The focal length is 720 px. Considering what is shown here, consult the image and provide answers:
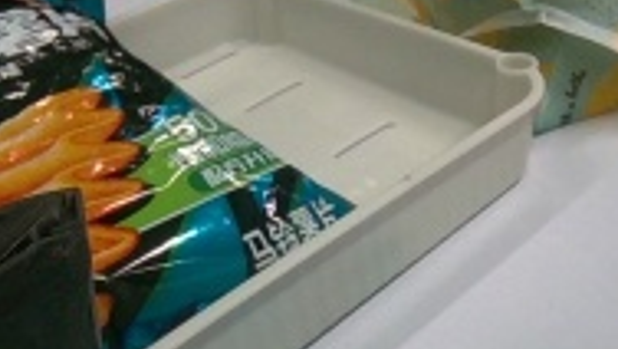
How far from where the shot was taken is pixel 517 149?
0.265 meters

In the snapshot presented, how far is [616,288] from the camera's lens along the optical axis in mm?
228

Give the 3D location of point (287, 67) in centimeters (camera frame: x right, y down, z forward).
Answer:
(-1.0, -5.5, 37.5)

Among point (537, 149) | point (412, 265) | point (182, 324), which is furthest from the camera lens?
point (537, 149)

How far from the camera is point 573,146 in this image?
29.5 cm

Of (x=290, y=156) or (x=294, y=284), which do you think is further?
(x=290, y=156)

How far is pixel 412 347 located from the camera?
22.3 cm

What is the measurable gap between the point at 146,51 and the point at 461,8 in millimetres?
161

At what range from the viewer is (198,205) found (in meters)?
0.212

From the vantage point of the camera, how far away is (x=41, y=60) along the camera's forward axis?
24.7cm

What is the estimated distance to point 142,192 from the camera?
0.693 ft

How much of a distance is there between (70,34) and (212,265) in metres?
0.108

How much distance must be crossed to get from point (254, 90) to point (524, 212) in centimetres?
15.6

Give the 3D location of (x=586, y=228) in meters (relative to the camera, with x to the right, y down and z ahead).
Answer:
(0.102, 0.020, 0.253)

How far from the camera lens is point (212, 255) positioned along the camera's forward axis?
207 mm

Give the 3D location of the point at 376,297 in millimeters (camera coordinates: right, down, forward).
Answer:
(23, 42, 243)

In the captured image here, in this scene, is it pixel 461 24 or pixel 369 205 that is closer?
pixel 369 205

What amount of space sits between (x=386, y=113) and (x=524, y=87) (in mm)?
75

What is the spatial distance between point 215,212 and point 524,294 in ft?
0.346

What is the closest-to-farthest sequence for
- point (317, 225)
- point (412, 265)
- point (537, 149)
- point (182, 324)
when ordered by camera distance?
point (182, 324) < point (317, 225) < point (412, 265) < point (537, 149)

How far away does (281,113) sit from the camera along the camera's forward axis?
343 millimetres

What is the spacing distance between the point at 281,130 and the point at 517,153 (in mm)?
113

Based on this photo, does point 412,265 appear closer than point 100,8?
Yes
